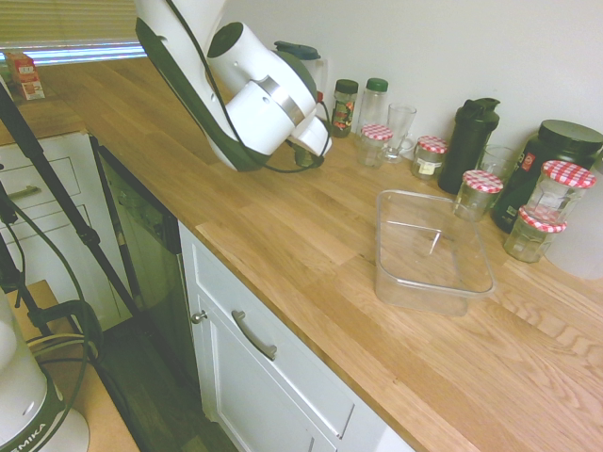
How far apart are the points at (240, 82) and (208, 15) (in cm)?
19.3
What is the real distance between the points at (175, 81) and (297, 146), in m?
0.448
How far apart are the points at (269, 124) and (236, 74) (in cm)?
9.7
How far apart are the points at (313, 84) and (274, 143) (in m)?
0.098
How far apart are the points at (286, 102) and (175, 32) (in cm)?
18.0
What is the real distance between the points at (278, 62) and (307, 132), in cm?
15.2
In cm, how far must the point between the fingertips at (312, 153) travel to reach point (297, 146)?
3.7
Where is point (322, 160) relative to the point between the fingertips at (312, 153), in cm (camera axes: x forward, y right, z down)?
-2.7, 2.2, 2.2
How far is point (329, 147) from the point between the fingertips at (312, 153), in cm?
14.9
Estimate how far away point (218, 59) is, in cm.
51.7
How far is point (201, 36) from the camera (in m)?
0.369
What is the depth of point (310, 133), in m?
0.638
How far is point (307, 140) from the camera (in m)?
0.639
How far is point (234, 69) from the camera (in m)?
0.525
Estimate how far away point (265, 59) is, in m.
0.506
